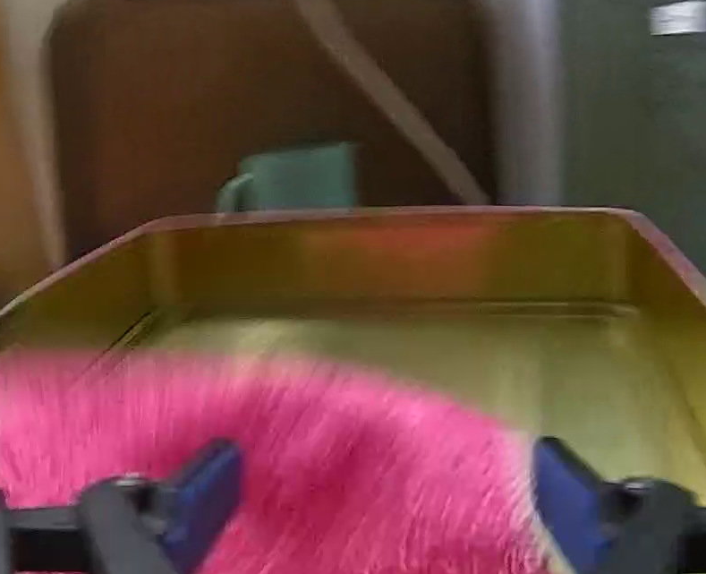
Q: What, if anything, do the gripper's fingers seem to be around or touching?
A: Something pink and furry
Q: Depth to the spot at <664, 70>, please.
A: 15.4 inches
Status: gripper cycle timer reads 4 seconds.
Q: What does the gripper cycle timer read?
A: 4 seconds
Q: Can you tell me which is farther away, the spot at <511, 309> or the tin located at <666, 292>?
A: The spot at <511, 309>
Q: Which would the camera see as farther away: the spot at <557, 290> or the spot at <576, 79>?
A: The spot at <576, 79>
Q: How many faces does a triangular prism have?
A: Five
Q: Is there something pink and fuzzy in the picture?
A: Yes, there is.
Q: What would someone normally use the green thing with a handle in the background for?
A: Drinking, if it's a mug
